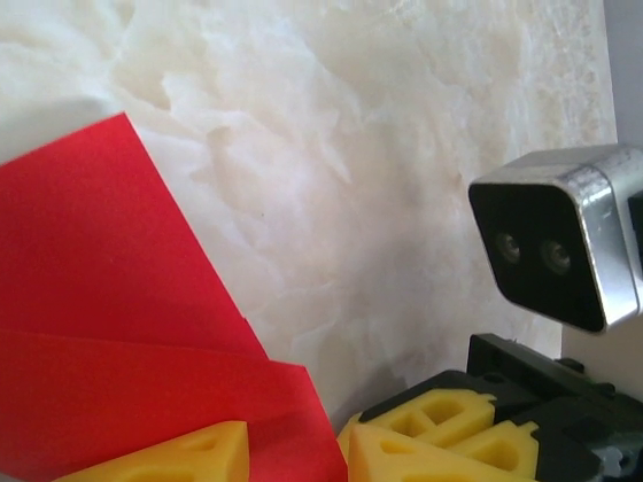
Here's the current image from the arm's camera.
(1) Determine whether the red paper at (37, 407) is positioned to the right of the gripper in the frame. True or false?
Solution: False
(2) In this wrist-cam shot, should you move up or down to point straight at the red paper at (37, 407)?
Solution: Up
